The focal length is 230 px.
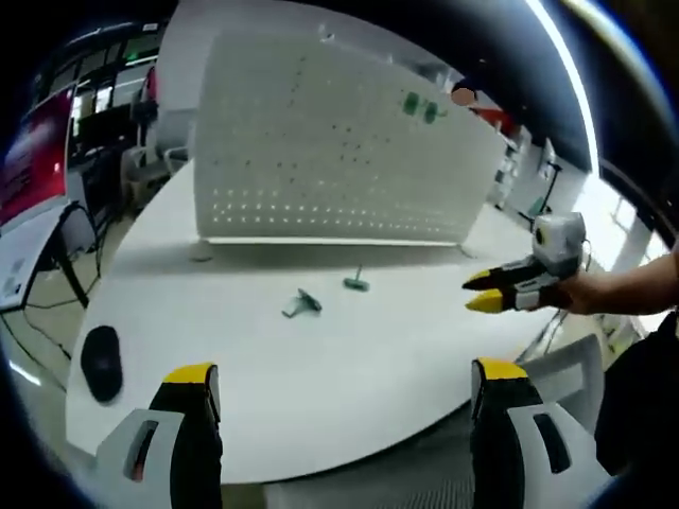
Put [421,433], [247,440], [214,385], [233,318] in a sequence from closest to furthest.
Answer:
[214,385] → [247,440] → [421,433] → [233,318]

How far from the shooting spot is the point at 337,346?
10.87 inches

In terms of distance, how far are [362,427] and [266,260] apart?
0.298 metres

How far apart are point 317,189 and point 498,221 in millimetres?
1362

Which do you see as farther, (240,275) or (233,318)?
(240,275)

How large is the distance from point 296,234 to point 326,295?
0.146 metres

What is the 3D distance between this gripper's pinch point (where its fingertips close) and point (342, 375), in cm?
14.6

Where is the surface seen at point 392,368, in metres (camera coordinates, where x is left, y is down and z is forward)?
(-0.063, 0.141, 0.264)

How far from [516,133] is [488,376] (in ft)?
16.781

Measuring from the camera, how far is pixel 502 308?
0.227 meters

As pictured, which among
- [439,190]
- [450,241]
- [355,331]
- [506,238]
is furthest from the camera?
[506,238]

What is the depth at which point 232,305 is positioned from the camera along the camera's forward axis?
0.280 m

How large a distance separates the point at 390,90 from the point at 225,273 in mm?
412

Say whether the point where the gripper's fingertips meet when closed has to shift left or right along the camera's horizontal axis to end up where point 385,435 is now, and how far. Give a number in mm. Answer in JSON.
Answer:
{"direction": "right", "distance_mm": 49}

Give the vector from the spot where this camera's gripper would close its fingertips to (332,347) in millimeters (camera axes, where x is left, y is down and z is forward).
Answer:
(11, 61, 148)

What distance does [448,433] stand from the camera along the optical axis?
0.646 ft

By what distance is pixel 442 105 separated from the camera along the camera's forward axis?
13.46 inches

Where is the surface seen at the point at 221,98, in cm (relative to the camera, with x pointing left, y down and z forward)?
(17.6, -23.3, 22.7)

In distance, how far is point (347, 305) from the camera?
339mm

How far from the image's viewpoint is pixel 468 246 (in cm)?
67.4

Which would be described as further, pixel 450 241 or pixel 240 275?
pixel 450 241

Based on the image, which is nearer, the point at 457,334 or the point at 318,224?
the point at 457,334

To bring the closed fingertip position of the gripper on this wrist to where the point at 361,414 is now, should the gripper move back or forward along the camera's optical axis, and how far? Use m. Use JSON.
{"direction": "forward", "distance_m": 0.081}

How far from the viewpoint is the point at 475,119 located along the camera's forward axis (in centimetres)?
38.1

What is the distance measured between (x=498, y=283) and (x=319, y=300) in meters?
0.267

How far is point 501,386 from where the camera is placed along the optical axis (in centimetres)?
6.8

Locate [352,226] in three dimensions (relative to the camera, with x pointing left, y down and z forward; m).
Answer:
(-0.020, -0.069, 0.464)
